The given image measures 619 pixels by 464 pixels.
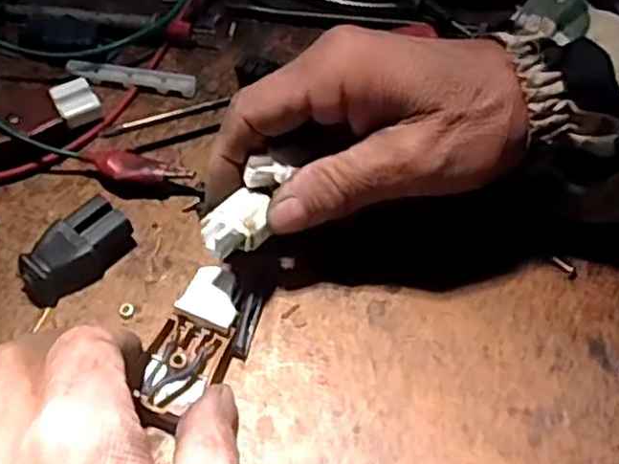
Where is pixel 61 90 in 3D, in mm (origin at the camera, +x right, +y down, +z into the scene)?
(-120, -68, 354)

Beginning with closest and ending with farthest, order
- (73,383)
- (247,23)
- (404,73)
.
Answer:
(73,383), (404,73), (247,23)

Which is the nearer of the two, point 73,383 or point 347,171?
point 73,383

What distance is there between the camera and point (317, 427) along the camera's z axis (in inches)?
10.98

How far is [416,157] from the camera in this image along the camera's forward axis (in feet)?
0.863

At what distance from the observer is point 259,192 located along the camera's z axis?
0.293 meters

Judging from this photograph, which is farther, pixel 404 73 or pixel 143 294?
pixel 143 294

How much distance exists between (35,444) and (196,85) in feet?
0.724

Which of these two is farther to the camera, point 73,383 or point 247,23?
point 247,23

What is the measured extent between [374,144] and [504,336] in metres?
0.095

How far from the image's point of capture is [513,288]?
307 millimetres

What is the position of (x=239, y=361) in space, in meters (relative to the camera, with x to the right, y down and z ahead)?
(-0.028, 0.051, 0.294)

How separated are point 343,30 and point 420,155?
0.054 meters

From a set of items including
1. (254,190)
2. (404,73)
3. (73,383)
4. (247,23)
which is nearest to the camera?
(73,383)

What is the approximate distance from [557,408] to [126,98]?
0.247 meters

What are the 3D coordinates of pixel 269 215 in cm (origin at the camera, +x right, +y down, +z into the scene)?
(-1.6, -0.6, 28.5)

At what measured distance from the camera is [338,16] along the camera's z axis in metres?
0.393

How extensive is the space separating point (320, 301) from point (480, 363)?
68mm

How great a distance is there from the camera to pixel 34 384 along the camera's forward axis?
22.9 centimetres

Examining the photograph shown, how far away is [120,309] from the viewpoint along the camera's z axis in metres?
0.305

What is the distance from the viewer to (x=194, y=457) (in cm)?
23.6

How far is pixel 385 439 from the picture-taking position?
276 millimetres

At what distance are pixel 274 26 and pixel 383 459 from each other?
0.775ft
